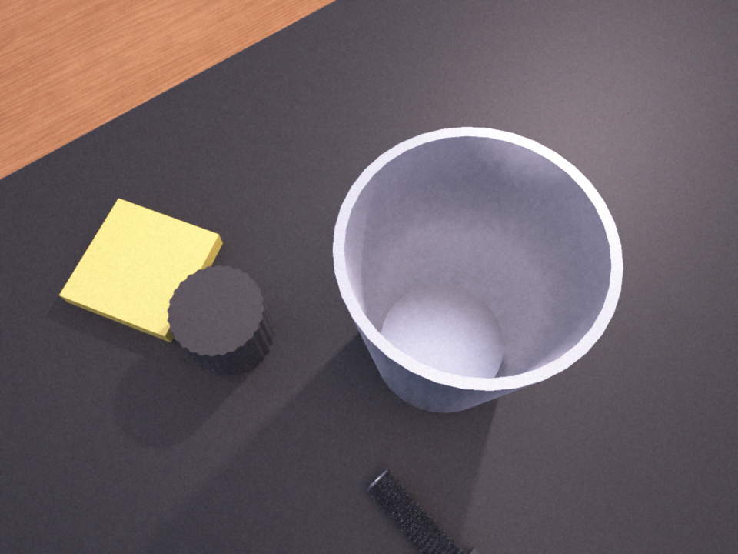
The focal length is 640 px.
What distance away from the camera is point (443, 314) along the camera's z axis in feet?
0.844

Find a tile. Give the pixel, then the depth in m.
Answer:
[139, 267], 0.260 m

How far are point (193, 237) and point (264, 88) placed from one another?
8.6cm

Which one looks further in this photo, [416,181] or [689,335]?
[689,335]

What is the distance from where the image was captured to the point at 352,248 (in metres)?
0.186

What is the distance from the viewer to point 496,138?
187mm

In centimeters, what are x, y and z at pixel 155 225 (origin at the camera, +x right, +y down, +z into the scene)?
(-8.9, -2.2, 26.7)

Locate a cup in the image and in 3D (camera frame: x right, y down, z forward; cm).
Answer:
(475,265), at (4.0, -0.4, 24.4)

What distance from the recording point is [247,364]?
24.5cm

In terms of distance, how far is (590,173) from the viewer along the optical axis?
0.943ft

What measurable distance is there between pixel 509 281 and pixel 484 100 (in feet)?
0.354

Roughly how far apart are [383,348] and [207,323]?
90 millimetres

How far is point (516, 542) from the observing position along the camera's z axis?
0.228m

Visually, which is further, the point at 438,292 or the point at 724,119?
the point at 724,119

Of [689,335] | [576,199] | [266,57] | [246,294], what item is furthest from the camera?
[266,57]

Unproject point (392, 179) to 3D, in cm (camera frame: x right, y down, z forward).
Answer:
(0.7, -2.9, 19.2)

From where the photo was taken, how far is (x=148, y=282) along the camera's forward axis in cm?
25.7

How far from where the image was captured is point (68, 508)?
232mm

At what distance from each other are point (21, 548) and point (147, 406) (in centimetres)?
6.3
